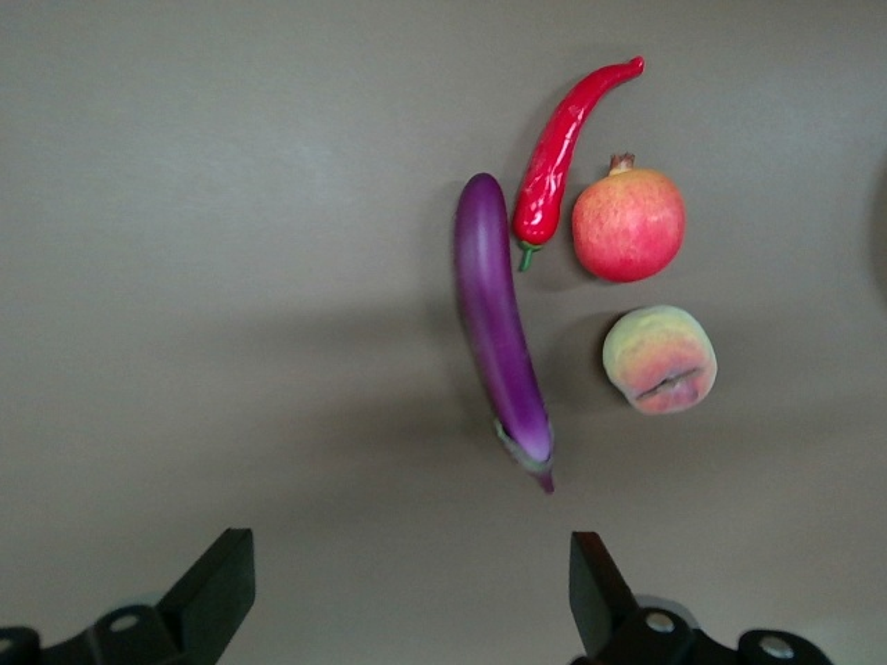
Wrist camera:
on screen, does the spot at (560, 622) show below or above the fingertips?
below
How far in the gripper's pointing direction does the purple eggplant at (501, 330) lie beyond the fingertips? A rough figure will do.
9 in
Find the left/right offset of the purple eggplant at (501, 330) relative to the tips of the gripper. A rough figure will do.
right by 2 in
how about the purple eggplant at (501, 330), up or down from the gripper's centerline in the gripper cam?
up
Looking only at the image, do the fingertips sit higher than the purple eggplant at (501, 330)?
no
